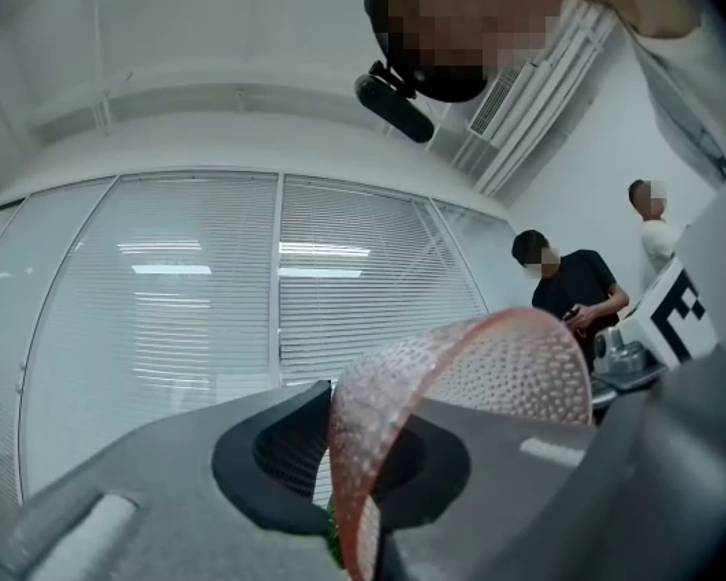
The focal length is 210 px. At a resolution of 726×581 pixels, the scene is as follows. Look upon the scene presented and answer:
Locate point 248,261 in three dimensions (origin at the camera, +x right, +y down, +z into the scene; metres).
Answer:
(-0.456, -0.113, 0.742)

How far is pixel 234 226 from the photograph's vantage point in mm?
801

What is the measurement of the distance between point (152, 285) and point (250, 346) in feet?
1.52

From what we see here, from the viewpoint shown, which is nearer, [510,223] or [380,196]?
[380,196]

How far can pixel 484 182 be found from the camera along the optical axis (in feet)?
6.30

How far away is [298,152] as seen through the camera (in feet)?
4.18

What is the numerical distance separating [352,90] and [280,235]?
165.5cm

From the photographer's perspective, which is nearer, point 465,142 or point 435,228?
point 435,228

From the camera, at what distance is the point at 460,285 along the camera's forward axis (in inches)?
44.27

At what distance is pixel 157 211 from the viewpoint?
68.1cm

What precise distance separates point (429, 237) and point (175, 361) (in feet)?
4.54

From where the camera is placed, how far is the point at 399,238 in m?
1.14

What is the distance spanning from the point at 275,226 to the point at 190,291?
462 mm

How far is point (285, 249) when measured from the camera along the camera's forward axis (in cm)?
84.0

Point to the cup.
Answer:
(492, 372)

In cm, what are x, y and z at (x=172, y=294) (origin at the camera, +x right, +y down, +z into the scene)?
(-67.5, 2.1, 56.4)

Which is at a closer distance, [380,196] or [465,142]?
[380,196]

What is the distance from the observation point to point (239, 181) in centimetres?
96.4
